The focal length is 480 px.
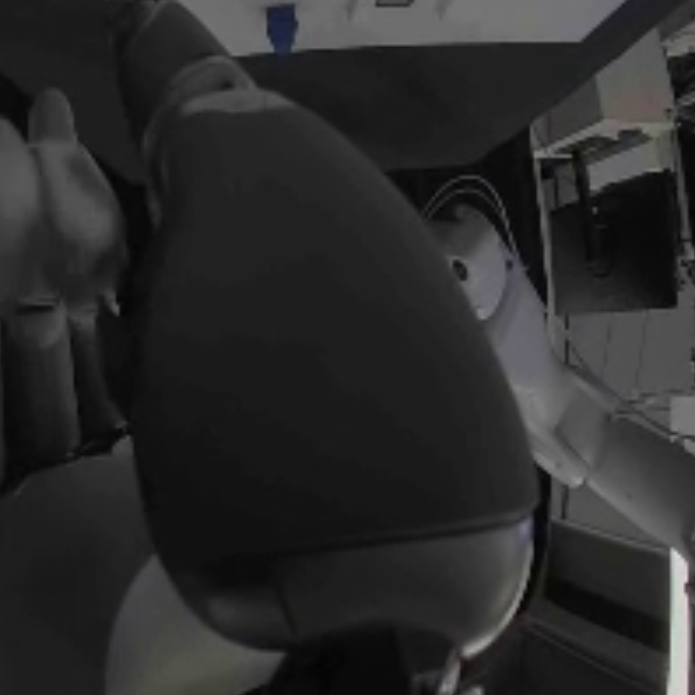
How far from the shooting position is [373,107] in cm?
47.1

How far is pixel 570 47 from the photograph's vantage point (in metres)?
0.394

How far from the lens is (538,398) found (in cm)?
59.8

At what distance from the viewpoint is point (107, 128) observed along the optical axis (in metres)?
0.414

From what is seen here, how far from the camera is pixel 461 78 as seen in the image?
0.433m

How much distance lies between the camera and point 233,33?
0.288m

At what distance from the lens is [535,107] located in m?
0.544

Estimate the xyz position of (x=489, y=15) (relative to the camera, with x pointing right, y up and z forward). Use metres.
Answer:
(0.117, 0.179, 0.314)

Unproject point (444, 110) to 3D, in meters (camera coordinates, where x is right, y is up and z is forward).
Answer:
(0.117, 0.199, 0.508)

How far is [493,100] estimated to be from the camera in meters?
0.500

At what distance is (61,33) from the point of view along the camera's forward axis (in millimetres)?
245

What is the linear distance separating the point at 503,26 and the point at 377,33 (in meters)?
0.101

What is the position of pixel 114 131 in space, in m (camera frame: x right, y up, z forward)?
(-0.240, 0.179, 0.430)
